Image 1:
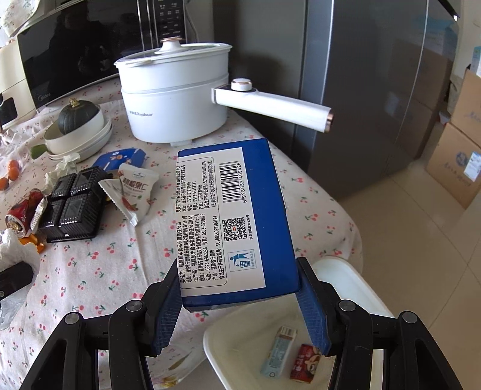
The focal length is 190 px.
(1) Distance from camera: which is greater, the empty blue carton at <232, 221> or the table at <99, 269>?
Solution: The table is the more distant one.
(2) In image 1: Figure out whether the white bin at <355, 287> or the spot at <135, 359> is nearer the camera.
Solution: The closer one is the spot at <135, 359>.
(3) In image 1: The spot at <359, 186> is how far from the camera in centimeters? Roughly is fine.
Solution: It's 70 cm away.
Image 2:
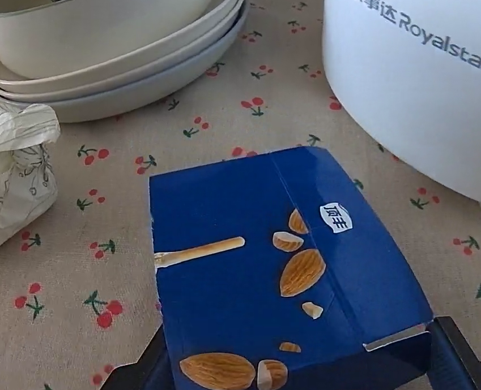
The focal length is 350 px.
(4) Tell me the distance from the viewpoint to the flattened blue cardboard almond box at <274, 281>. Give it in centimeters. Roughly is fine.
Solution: It's 10 cm away.
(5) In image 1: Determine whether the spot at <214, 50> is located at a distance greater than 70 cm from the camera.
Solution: no
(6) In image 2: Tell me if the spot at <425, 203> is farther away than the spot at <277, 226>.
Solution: yes
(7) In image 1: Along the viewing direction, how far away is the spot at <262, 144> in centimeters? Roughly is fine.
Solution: Depth: 11 cm.
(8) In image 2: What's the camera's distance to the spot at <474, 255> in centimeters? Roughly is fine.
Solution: 14 cm or so.
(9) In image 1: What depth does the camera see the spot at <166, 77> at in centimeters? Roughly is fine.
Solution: 29 cm from the camera.
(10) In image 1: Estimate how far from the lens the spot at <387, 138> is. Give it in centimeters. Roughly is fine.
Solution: It's roughly 59 cm from the lens.
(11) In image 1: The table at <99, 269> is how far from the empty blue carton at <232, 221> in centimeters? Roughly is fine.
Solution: Somewhere around 21 cm.
